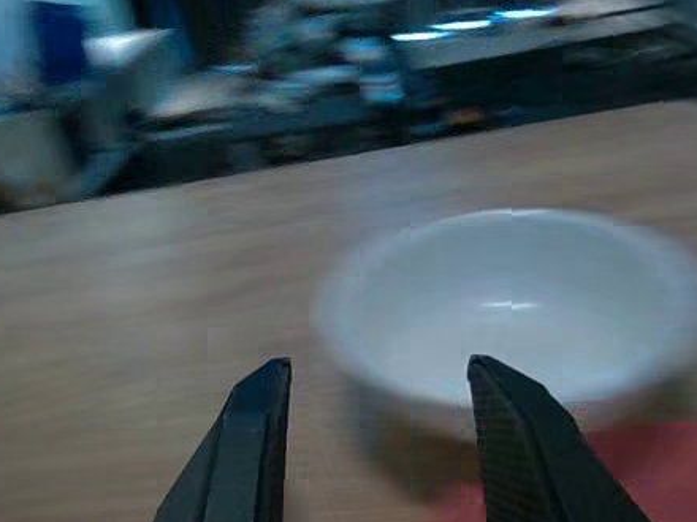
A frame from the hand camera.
From the viewpoint of this photo, the surface at (693, 296) is 260 mm away.
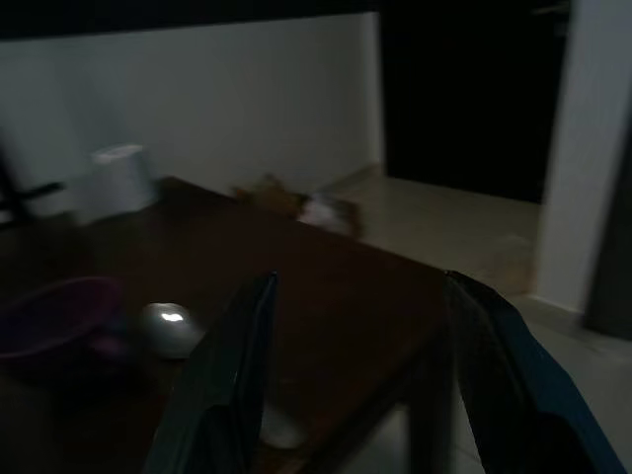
From the viewpoint of this photo, the spoon near (170, 329) is 346 mm away.
